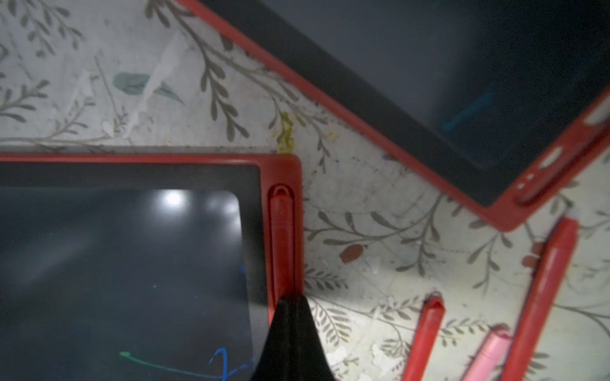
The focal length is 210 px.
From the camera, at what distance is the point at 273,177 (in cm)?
7.8

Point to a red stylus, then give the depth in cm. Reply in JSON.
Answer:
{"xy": [281, 244], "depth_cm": 8.5}

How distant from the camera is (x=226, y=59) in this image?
0.070m

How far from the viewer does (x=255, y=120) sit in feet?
0.248

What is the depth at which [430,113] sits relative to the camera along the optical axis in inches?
2.74

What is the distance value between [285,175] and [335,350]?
93 millimetres

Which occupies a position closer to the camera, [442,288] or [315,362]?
[315,362]

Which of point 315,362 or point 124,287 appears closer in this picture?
point 315,362

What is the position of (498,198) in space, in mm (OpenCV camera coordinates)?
(73, 4, 77)

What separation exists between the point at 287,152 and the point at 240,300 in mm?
66

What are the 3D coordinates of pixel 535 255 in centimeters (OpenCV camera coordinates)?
(9.8, 2.6, 8.7)

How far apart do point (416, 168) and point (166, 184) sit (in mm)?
91

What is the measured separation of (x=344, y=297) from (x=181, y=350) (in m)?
0.088

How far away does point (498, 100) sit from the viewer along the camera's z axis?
6.7 centimetres

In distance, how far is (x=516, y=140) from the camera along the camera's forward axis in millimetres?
71

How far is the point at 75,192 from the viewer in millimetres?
84

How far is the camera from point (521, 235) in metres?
0.085
